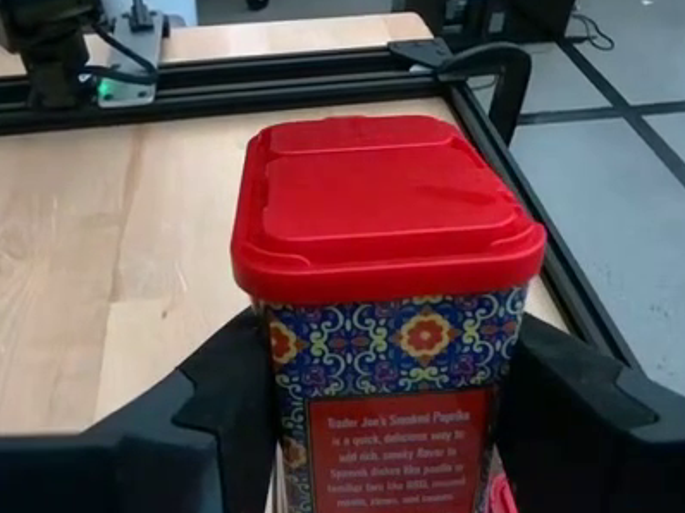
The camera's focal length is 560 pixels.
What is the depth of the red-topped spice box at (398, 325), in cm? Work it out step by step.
Real size ≈ 3.8 cm
Endpoints: (267, 325), (520, 325)
Size in pixels = 520 - 267 = 253 px
Distance = focal length · real size / size in pixels = 560 · 3.8 / 253 = 8.4 cm
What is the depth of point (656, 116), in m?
2.013
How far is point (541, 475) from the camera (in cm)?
7.9
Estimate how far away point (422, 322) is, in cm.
8.1
